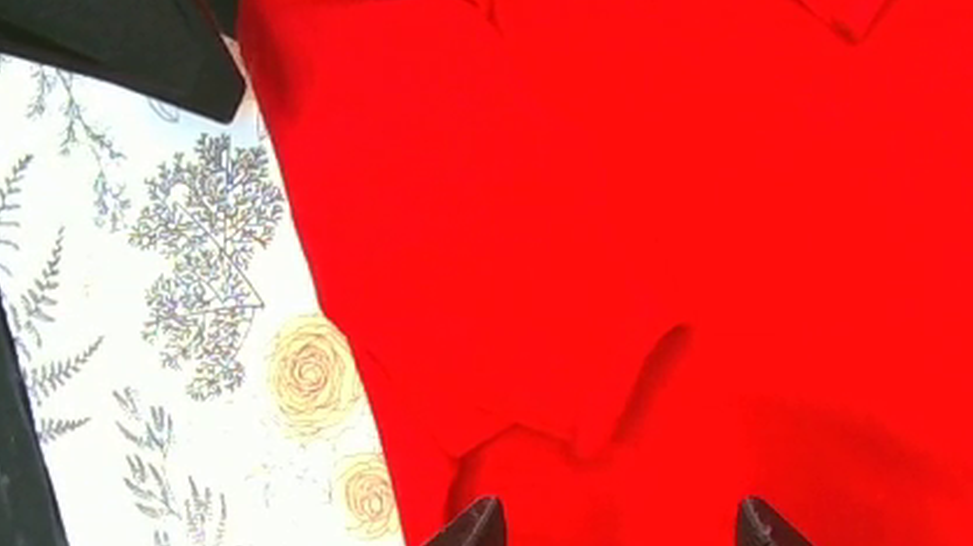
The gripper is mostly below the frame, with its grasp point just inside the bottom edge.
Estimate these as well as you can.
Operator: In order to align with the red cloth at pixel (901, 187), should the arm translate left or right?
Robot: right
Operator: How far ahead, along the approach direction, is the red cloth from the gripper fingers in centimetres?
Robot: about 11.2 centimetres
